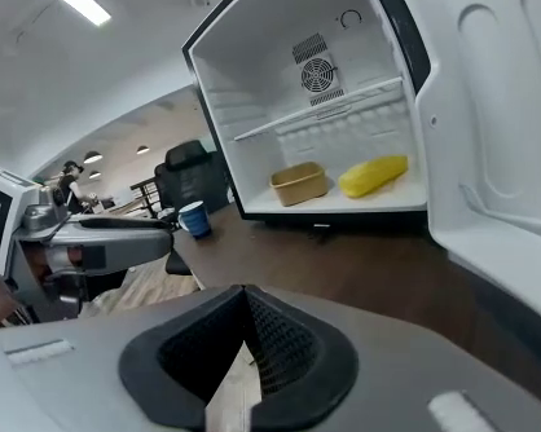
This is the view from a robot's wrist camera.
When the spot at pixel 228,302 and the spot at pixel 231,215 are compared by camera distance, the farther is the spot at pixel 231,215.
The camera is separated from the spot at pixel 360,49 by 12.8 inches.
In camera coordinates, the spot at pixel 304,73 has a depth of 16.4 inches.
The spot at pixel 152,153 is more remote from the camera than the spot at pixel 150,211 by 36.7 inches.
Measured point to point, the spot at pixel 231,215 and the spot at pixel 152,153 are 166.2 inches apart.
